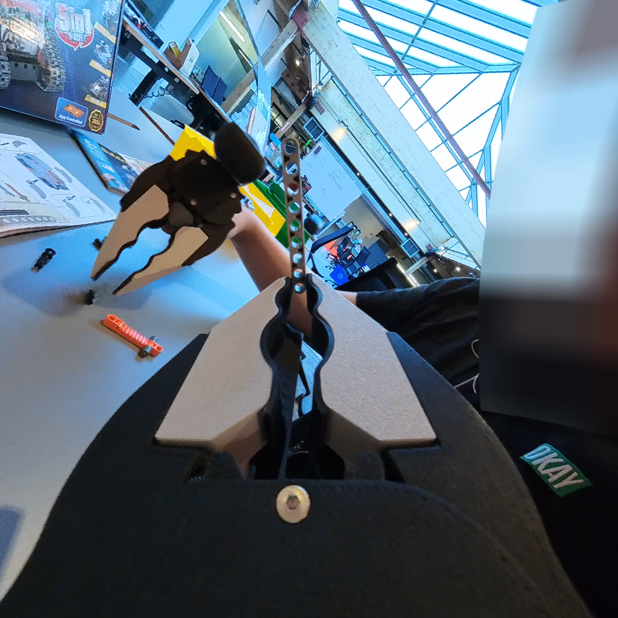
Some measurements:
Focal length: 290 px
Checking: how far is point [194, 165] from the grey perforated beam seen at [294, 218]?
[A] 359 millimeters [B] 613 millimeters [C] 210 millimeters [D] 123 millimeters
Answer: C
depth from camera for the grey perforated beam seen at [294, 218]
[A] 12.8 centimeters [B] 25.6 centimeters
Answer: A
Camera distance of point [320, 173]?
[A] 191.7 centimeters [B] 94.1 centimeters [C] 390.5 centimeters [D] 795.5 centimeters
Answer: C
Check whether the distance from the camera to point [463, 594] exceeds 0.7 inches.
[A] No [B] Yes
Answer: B
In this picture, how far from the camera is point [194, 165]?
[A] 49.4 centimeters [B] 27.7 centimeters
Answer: B
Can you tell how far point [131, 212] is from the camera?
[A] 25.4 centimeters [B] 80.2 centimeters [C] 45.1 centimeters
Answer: A
